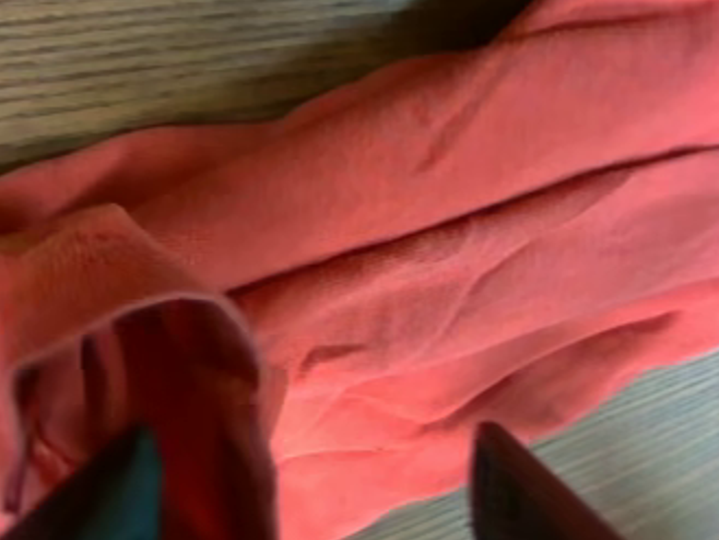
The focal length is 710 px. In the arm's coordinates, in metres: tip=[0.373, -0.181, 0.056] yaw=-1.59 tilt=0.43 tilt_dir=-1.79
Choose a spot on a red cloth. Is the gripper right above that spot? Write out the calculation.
Red cloth: at (613, 191)
Going straight down, the gripper lands at: (242, 325)
Offset right in the picture: about 0.100 m
Offset up in the picture: about -0.006 m (as if seen from straight overhead; perspective puts the point's pixel above the landing spot)
Picture right, in the arm's axes = (cos(yaw), sin(yaw)) = (cos(-1.59), sin(-1.59)) = (-0.019, -1.000)
Picture up, in the arm's axes = (-sin(yaw), cos(yaw)) = (1.000, -0.019)
Move = offset right * picture right + offset up * picture up = 0.100 * (-0.019, -1.000) + (-0.006) * (1.000, -0.019) = (-0.008, -0.100) m
Target = tip + move = (0.373, -0.181) + (-0.008, -0.100) = (0.365, -0.281) m
Distance to move = sqrt((-0.008)^2 + (-0.100)^2) = 0.100 m
Lined up (within 0.02 m)? 0.100 >= 0.02, so no
